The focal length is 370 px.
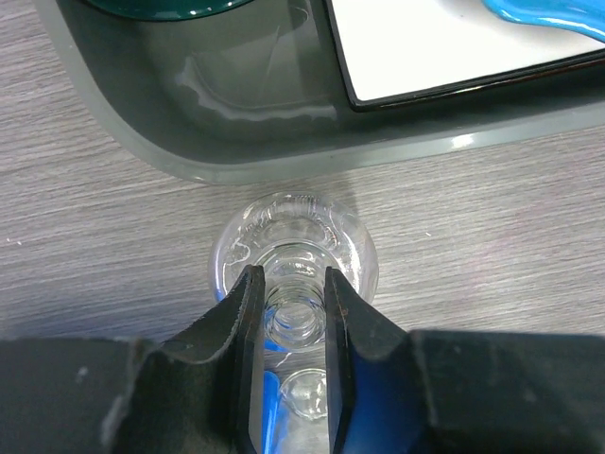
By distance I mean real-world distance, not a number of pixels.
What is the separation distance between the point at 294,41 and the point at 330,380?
0.159 meters

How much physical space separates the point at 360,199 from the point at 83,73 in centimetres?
14.0

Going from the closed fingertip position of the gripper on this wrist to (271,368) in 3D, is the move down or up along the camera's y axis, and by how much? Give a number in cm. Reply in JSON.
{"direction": "down", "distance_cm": 7.1}

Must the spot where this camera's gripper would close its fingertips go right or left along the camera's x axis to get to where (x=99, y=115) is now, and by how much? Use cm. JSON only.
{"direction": "left", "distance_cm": 7.4}

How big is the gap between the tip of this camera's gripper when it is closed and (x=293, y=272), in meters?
0.006

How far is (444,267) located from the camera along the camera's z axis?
0.217m

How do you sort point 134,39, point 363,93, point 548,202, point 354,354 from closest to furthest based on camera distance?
point 354,354 → point 363,93 → point 134,39 → point 548,202

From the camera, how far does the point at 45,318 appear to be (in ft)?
0.761

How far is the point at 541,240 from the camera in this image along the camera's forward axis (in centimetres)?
21.2

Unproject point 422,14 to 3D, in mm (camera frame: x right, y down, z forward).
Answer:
(48, -86, 148)

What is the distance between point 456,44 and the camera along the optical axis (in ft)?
0.492

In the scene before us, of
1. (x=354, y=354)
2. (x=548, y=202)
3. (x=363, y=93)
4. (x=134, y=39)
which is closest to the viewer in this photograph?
(x=354, y=354)

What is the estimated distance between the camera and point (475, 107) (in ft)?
0.527

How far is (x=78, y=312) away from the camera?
9.07 inches

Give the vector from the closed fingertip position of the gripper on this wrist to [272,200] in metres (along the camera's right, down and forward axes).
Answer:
(-0.011, -0.031, 0.023)

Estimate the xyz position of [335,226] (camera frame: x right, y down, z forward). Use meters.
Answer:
(0.014, -0.001, 0.168)

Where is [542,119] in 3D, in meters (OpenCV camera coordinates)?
(0.087, -0.040, 0.134)

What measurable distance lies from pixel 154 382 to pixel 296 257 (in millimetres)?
119

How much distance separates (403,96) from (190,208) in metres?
0.128

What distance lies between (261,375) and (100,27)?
0.151 meters

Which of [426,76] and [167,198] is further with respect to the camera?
[167,198]

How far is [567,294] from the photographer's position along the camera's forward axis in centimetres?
22.0

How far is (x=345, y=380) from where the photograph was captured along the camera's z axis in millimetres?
77

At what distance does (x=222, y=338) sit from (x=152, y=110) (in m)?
0.126

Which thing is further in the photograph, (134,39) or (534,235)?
(534,235)

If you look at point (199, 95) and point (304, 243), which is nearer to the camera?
point (304, 243)

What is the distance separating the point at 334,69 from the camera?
18.9cm
